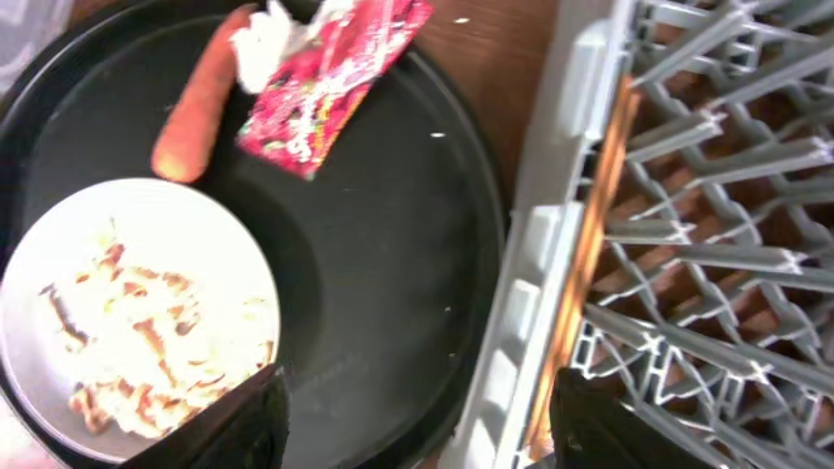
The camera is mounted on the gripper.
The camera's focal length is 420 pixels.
Input: whats the distance gripper tips -> the red snack wrapper near (x=317, y=90)
Report lengths in m. Return JSON.
Output: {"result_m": 0.214}
Input: how far ahead along the gripper direction is the carrot near (x=184, y=147)
Report lengths in m. Return JSON.
Output: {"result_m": 0.193}
Input: The gripper needs to line up with the carrot near (x=184, y=147); what side-to-side move does that take, in m? Return JSON. Count right as positive.
Output: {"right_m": -0.147}
